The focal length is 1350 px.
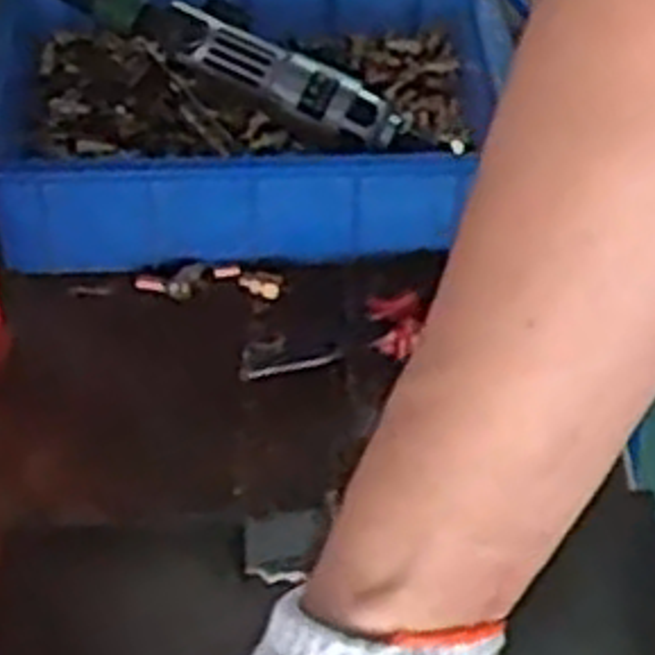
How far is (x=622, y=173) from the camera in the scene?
0.353 meters

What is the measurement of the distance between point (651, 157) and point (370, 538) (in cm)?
12.4

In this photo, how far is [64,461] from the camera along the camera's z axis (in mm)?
653

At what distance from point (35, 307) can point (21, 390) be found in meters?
0.060

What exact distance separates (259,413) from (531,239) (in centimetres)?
33.7

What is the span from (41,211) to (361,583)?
38.5cm

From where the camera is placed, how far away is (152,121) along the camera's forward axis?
787mm

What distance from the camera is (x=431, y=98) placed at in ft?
2.681

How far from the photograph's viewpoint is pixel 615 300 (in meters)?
0.363

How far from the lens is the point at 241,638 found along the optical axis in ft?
1.917

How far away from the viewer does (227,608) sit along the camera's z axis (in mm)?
593

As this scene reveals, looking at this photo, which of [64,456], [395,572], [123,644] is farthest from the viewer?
[64,456]

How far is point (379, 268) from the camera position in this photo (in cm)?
74.1

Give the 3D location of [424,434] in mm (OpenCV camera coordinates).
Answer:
(26, 28, 363)

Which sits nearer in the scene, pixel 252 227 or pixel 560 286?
pixel 560 286

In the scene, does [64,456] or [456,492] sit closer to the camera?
[456,492]

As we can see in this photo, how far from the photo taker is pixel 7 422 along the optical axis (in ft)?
2.198

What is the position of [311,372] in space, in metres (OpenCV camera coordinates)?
(-0.008, 0.022, 0.691)

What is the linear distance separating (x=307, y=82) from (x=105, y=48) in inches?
5.65

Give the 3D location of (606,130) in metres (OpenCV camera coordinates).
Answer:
(0.074, -0.052, 0.353)

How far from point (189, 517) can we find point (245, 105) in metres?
0.278

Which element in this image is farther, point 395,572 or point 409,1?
point 409,1

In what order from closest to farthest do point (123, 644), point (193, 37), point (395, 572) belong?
1. point (395, 572)
2. point (123, 644)
3. point (193, 37)
